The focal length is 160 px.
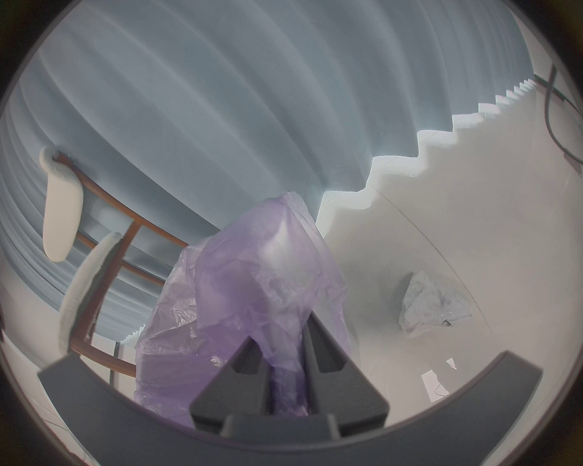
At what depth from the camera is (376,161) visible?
1.510 feet

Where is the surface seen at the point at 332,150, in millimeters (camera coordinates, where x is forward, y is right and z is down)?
(337, 100, -196)

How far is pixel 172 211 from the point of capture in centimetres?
41.4

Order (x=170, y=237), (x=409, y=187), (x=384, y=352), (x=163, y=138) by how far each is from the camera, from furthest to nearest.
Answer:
(x=170, y=237)
(x=409, y=187)
(x=163, y=138)
(x=384, y=352)

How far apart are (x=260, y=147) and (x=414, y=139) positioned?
39.9 cm

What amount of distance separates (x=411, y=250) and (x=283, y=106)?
0.412m

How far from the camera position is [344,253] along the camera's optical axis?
0.377 metres

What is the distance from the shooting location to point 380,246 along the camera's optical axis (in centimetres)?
33.1

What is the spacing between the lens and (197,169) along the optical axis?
1.115 feet

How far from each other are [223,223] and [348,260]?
34.9cm

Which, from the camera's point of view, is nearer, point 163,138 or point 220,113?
point 220,113

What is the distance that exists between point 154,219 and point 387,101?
69.8 centimetres

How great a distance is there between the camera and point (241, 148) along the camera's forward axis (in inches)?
10.76

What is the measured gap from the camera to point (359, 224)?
1.298ft

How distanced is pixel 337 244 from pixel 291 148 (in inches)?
10.68

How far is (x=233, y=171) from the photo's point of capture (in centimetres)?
38.6

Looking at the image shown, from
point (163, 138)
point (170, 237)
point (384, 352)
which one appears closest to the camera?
point (384, 352)

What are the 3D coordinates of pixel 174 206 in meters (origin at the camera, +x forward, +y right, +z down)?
(0.421, -0.365, -0.087)

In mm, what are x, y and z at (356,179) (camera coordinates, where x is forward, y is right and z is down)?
(380, 173, -143)

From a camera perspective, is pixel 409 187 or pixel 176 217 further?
pixel 176 217

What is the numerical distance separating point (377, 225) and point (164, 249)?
72.0 centimetres

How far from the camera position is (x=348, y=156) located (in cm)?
33.3

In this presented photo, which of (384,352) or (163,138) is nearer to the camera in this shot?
(384,352)
